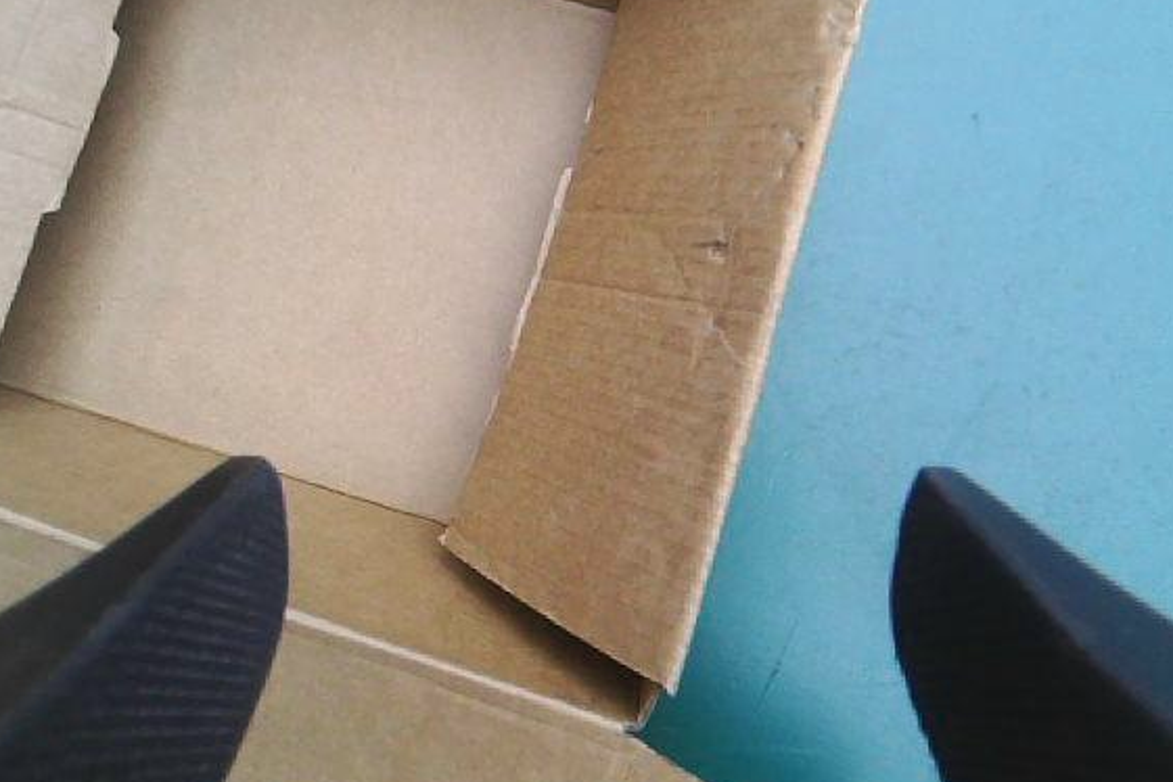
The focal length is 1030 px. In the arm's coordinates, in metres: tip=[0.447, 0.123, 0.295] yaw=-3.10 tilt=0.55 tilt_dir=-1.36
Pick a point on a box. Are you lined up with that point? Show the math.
Box: at (427, 222)
Going straight down, the gripper lands at: (633, 497)
Error right in the picture: about -0.075 m
Error up in the picture: about 0.083 m
Picture right, in the arm's axes = (cos(yaw), sin(yaw)) = (cos(-3.10), sin(-3.10)) = (-0.999, -0.042)
Picture up, in the arm's axes = (-sin(yaw), cos(yaw)) = (0.042, -0.999)
Move = error right * picture right + error up * picture up = -0.075 * (-0.999, -0.042) + 0.083 * (0.042, -0.999) = (0.078, -0.080) m
New position = tip + move = (0.447, 0.123) + (0.078, -0.080) = (0.525, 0.043) m
Length of the move = sqrt(0.078^2 + (-0.080)^2) = 0.112 m
Lined up (within 0.02 m)? 0.112 >= 0.02, so no
